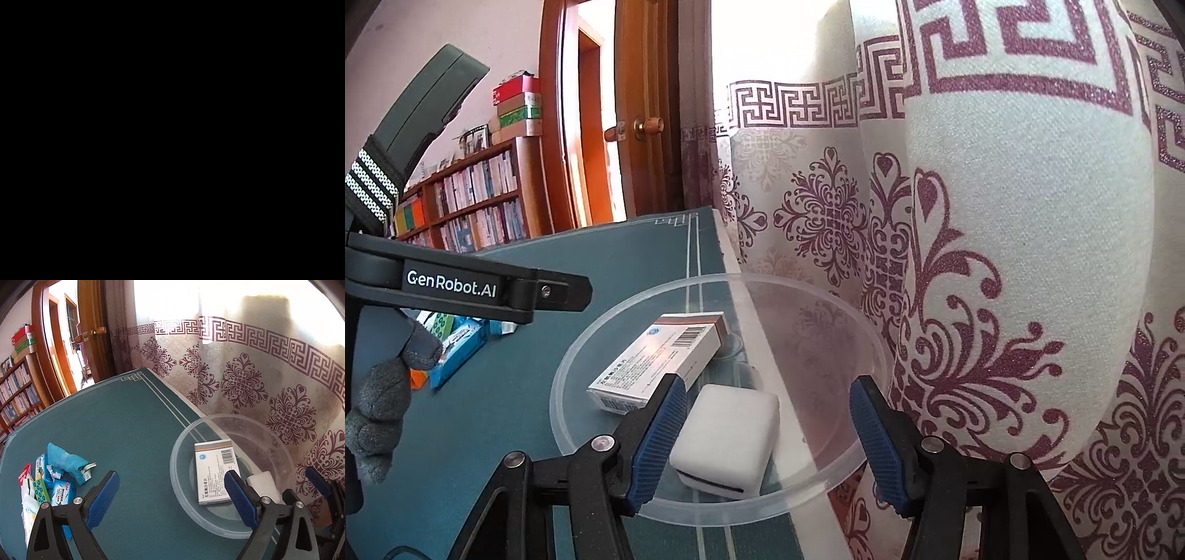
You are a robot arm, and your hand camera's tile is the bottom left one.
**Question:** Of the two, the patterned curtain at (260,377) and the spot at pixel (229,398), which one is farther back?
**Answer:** The spot at pixel (229,398), I'd say.

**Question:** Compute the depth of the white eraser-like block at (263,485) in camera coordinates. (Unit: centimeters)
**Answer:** 15.2 cm from the camera.

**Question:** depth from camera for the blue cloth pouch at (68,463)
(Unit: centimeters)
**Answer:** Approximately 17.9 cm.

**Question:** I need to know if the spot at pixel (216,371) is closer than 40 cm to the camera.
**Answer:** Yes

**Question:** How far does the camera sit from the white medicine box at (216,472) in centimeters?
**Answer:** About 17.7 cm.

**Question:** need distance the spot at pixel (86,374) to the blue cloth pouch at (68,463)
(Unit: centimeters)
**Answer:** 337.6 cm or so.

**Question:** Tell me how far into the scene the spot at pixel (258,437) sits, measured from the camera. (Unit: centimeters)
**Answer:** 24.3 cm.

